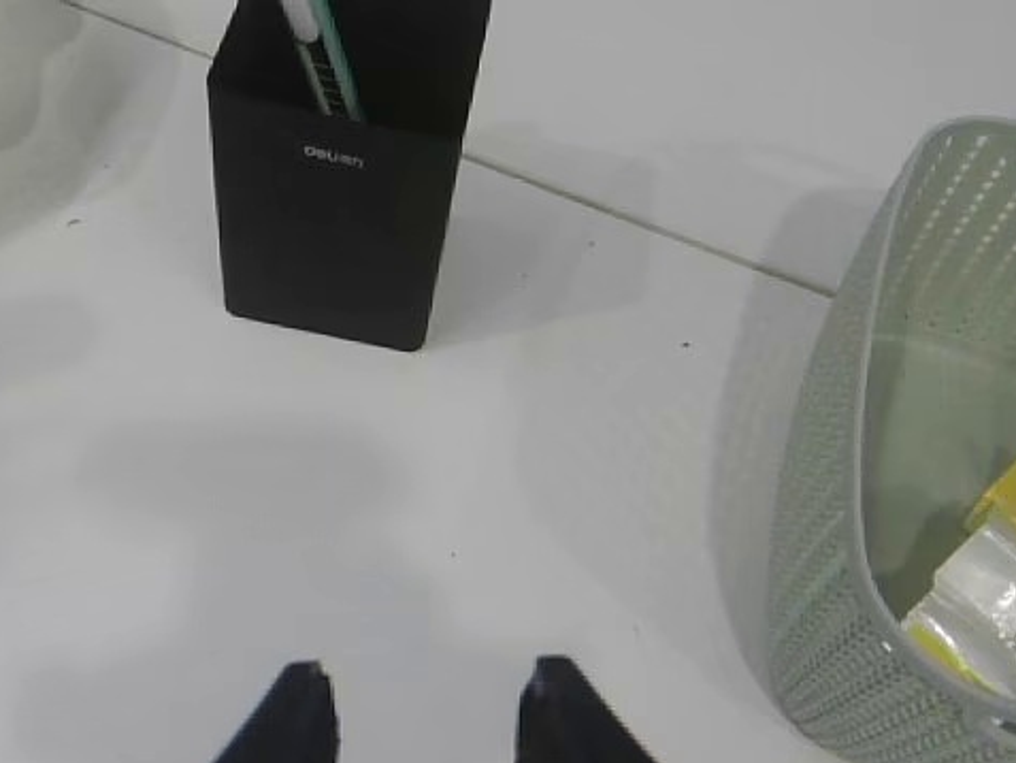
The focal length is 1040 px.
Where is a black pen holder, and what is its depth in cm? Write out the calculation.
Position in the image: (348, 182)
Opposite edges: (210, 129), (456, 178)
Span in the image = √((456 − 210)² + (178 − 129)²) = 251 px
Physical span ≈ 7.4 cm
Depth = focal length × physical span ÷ span in the image = 1040 × 7.4 ÷ 251 = 30.7 cm
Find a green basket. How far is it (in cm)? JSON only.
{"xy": [853, 555], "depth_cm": 25.0}
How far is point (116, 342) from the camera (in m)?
0.371
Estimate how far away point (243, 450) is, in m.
0.354
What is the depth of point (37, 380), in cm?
36.0
